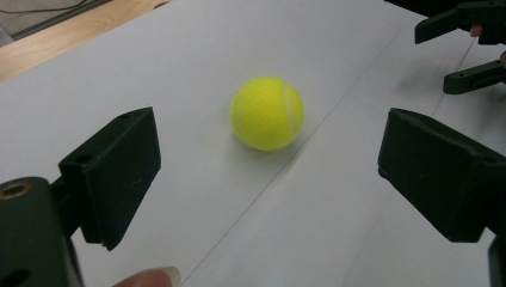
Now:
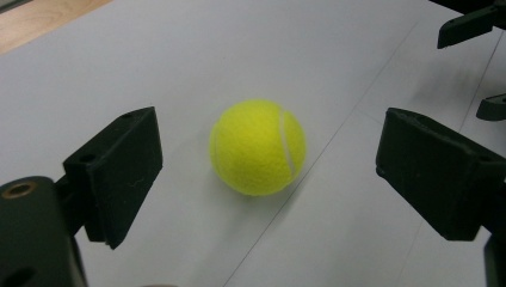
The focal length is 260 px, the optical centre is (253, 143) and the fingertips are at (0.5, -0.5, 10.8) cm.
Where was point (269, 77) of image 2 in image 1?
[275, 68]
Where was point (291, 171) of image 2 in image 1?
[293, 126]
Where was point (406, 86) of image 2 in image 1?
[391, 77]
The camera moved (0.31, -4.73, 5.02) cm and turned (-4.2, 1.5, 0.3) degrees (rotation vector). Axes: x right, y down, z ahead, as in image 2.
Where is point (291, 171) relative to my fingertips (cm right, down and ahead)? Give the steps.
In image 1: (293, 126)
Lens distortion: small
Corrected for the turn = (293, 126) rotated by (4.2, -1.5, -0.3) degrees = (286, 107)
Shift in y = 107 − 171 = -64 px
Pixels from centre = 107 − 143 = -36 px
Depth = (focal length × move down − pixels from centre × move ahead) / shift = (260 × (-4.73) − (-36) × 5.02) / (-64) = (-1229.8 − (-180.72)) / (-64) = -1049.08 / (-64) = 16.4 cm
Right of the camera = (x − centre x) × depth / focal length = (291 − 253) × 16.4 / 260 = 2.4 cm
Down from the camera = (y − centre y) × depth / focal length = (171 − 143) × 16.4 / 260 = 1.8 cm
From the fingertips = (right, down, depth) − fingertips = (2.4, 1.8, 16.4) − (0.5, -0.5, 10.8) = (1.9, 2.3, 5.6) cm
If I closed now, would that point be between the fingertips? no
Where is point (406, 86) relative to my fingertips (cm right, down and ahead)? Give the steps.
In image 1: (391, 77)
Lens distortion: small
Corrected for the turn = (391, 77) rotated by (4.2, -1.5, -0.3) degrees = (385, 57)
Shift in y = 57 − 86 = -29 px
Pixels from centre = 57 − 143 = -86 px
Depth = (focal length × move down − pixels from centre × move ahead) / shift = (260 × (-4.73) − (-86) × 5.02) / (-29) = (-1229.8 − (-431.72)) / (-29) = -798.08 / (-29) = 27.5 cm
Right of the camera ≈ 16.4 cm
Down from the camera ≈ -6.1 cm
From the fingertips = (right, down, depth) − fingertips = (16.4, -6.1, 27.5) − (0.5, -0.5, 10.8) = (15.9, -5.6, 16.7) cm
If I closed now, would that point be between the fingertips? no
